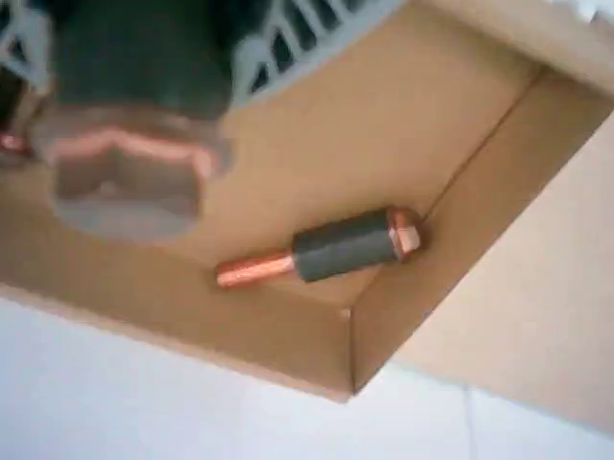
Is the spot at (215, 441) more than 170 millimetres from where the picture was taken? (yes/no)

Yes

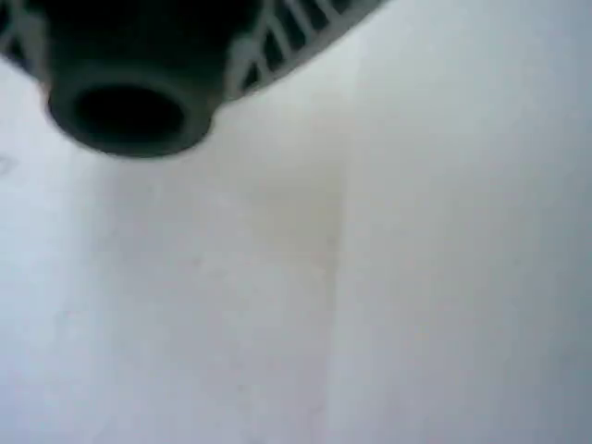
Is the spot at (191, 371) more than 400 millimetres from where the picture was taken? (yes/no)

No

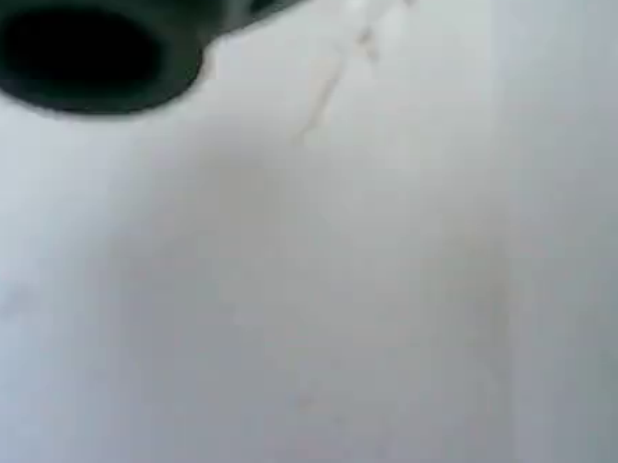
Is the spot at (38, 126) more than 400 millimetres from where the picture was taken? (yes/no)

No

